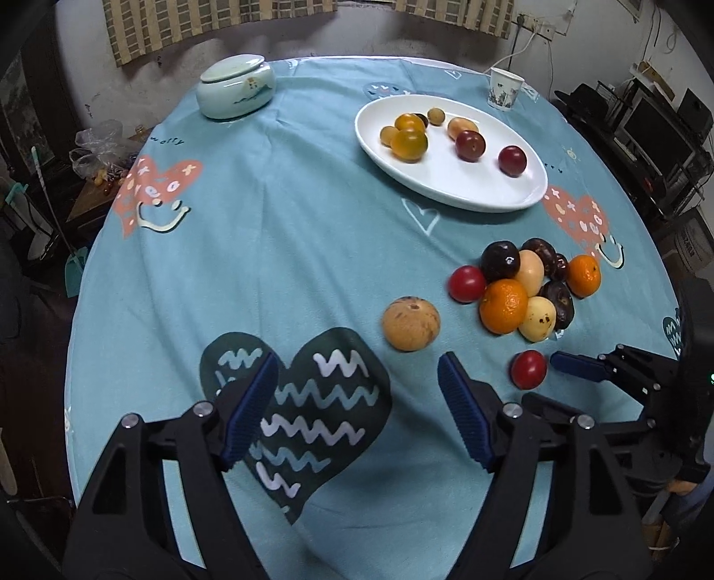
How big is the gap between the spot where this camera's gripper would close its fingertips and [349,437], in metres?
0.081

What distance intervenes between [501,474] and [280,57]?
1.217 m

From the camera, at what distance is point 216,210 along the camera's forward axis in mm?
252

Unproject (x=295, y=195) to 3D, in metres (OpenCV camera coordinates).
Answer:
(-0.062, -0.090, 0.266)

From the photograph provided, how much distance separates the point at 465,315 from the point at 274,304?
157mm

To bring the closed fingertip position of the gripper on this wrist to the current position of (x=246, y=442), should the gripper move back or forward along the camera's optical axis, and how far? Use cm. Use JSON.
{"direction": "back", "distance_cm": 5.6}

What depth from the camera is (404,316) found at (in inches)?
7.17

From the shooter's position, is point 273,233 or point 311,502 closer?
point 311,502

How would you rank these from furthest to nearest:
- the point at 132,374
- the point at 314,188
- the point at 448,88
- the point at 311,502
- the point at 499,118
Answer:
the point at 448,88 > the point at 499,118 > the point at 314,188 > the point at 132,374 > the point at 311,502

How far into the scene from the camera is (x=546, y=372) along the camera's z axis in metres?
0.195

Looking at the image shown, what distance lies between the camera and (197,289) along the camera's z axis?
0.211m

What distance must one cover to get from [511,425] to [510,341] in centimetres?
16.7

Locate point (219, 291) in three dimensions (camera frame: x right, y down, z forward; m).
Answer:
(-0.116, 0.006, 0.212)

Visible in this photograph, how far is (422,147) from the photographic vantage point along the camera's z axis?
0.899 ft

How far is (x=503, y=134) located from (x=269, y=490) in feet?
1.622

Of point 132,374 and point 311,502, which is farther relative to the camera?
point 132,374

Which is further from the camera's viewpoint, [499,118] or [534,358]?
[499,118]

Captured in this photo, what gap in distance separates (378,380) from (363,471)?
0.225 ft

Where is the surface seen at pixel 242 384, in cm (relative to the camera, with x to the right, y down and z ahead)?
(-4.2, 3.7, 8.9)

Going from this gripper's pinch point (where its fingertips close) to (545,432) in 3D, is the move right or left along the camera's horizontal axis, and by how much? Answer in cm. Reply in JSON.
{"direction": "right", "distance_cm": 6.1}

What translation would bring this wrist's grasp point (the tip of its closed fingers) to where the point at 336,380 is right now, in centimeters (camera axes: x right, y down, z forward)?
(-1.4, 3.5, 5.6)

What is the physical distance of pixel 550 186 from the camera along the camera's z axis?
0.310 m

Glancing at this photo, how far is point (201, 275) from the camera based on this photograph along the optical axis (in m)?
0.217

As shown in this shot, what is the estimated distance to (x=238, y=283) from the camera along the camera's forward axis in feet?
0.710

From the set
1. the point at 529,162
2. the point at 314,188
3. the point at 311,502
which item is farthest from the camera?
the point at 529,162

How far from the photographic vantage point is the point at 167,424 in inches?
2.62

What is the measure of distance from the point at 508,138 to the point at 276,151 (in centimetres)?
33.4
